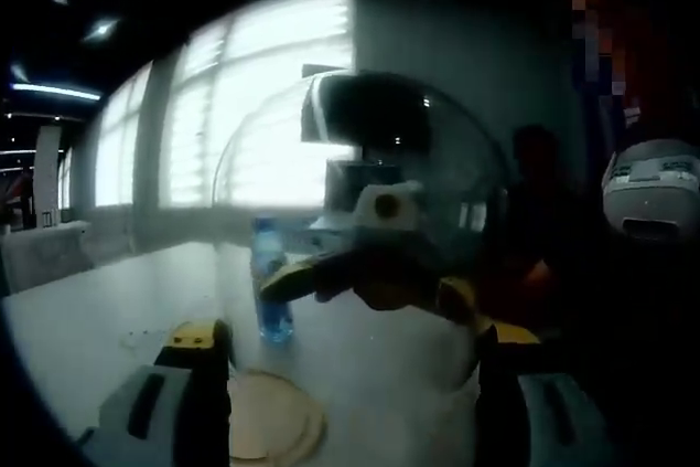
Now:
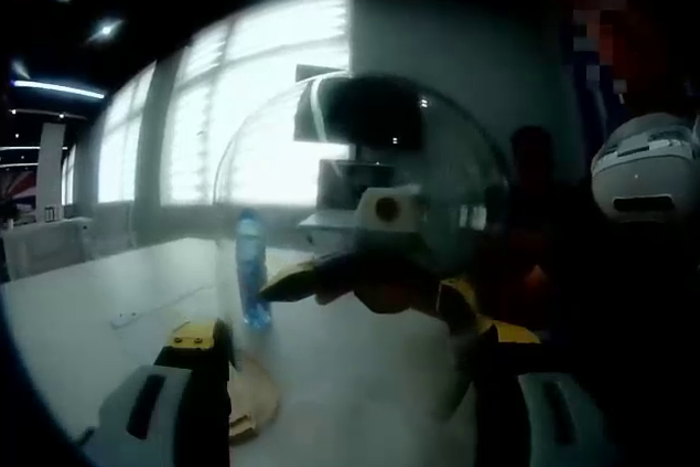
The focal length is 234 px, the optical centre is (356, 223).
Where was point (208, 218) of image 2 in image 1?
[209, 220]
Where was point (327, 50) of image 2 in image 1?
[330, 48]
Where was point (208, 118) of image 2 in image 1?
[207, 119]
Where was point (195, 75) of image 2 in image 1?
[193, 74]
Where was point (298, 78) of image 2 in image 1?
[302, 78]
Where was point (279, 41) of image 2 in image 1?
[279, 40]
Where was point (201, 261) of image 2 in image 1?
[206, 267]
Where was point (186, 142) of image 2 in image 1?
[185, 143]
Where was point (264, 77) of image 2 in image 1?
[263, 77]
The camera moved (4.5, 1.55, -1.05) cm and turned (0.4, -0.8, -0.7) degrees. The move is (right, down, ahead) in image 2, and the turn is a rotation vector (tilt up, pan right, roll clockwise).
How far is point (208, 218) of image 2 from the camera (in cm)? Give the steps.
In image 1: (209, 220)
Lens distortion: too large to triangulate
Estimated depth ≈ 152.2 cm
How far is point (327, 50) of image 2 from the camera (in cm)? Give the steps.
In image 1: (330, 48)
Lens distortion: too large to triangulate
Estimated depth ≈ 127.4 cm
